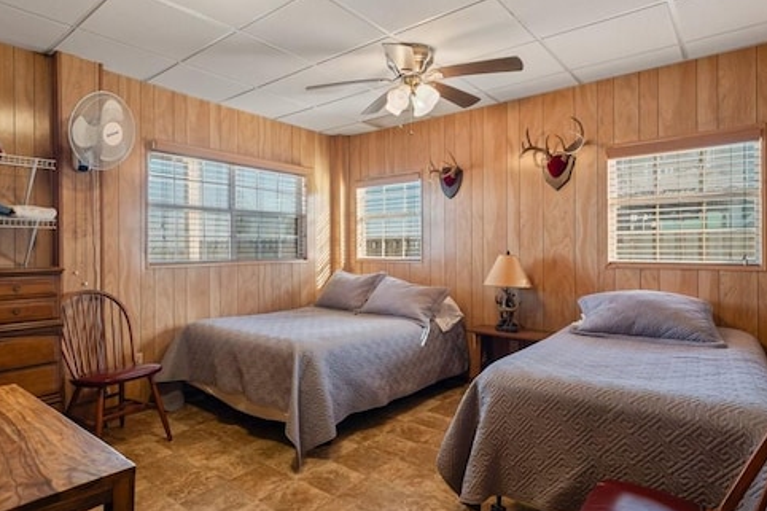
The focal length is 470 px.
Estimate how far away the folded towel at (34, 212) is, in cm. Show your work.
Opposite edges: (12, 210), (56, 215)
True span ≈ 25.8 cm
Span in the image = √((56 − 12)² + (215 − 210)²) = 44 px
Distance = focal length × true span / span in the image = 470 × 25.8 / 44 = 275.6 cm
